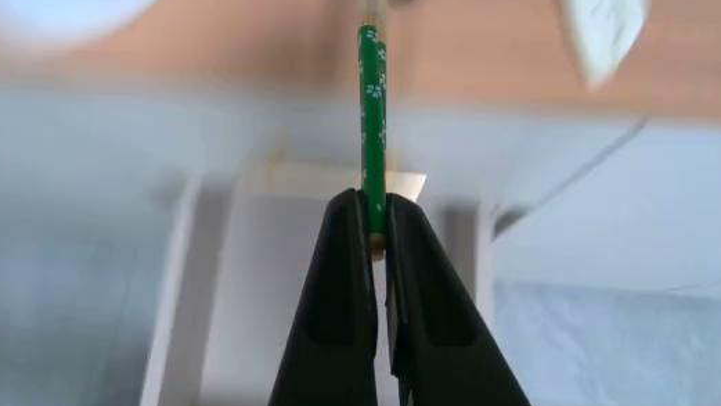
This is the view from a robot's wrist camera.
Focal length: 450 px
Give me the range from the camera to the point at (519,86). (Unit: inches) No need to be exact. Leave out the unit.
11
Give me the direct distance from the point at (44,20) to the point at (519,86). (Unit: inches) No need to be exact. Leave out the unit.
11
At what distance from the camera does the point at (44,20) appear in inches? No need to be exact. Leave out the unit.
10
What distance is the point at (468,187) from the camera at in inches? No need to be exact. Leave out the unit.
18
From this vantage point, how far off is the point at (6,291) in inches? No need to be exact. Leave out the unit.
38
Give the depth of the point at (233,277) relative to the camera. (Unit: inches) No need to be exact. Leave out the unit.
24
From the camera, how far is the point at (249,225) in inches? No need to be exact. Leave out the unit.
25
